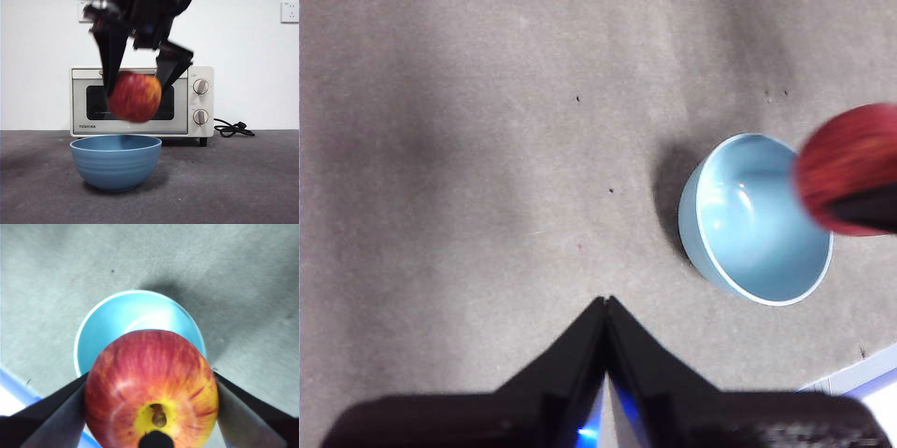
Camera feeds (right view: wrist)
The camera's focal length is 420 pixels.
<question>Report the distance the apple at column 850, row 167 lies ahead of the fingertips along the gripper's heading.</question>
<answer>roughly 97 mm</answer>
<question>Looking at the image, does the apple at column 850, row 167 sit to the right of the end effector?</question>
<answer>yes</answer>
